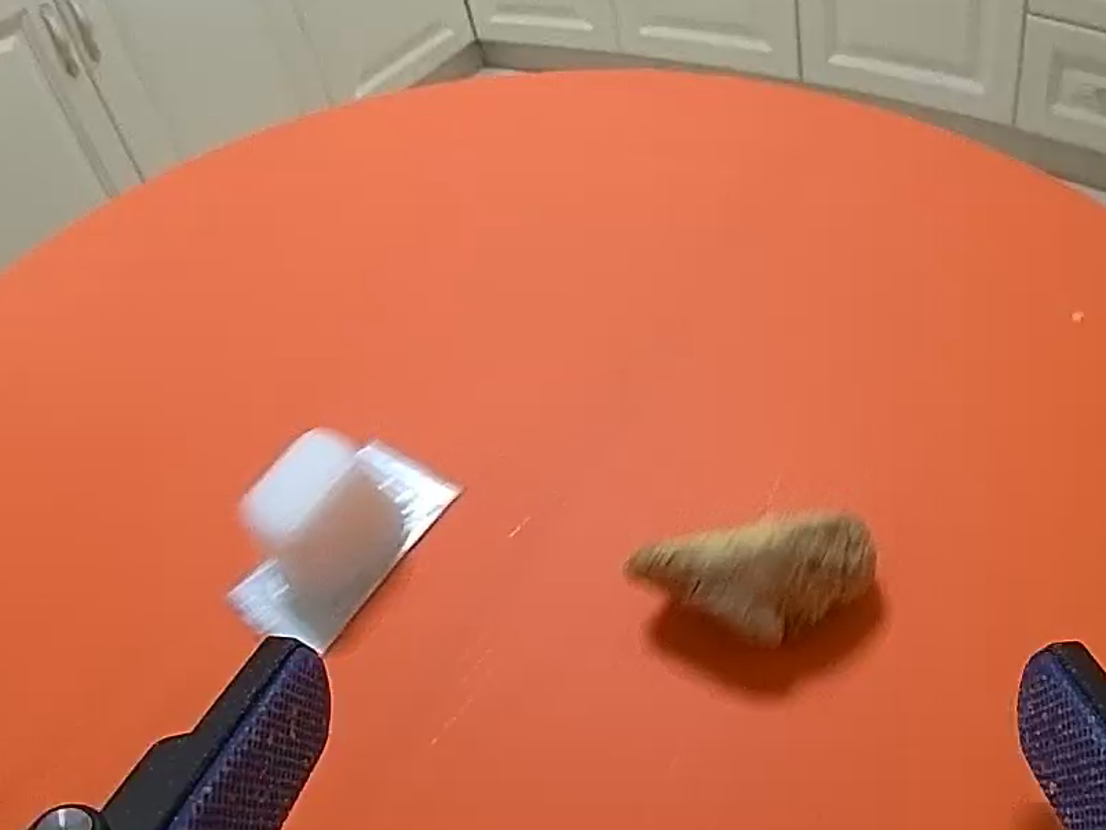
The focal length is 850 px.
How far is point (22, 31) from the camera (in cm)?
91.1
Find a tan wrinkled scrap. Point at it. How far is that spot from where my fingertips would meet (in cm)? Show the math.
Where the fingertips would meet: at (672, 647), depth ≈ 12.9 cm
Tan wrinkled scrap: at (763, 565), depth ≈ 13.8 cm
Forward = object depth - fingertip depth = 13.8 - 12.9 = 0.9 cm
Right of the fingertips ≈ 1.5 cm
Down from the fingertips ≈ -1.1 cm
Distance = sqrt(forward^2 + right^2 + down^2) = sqrt(0.9^2 + 1.5^2 + (-1.1)^2) = 2.1 cm
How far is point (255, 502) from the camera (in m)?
0.152
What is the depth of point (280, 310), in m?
0.228
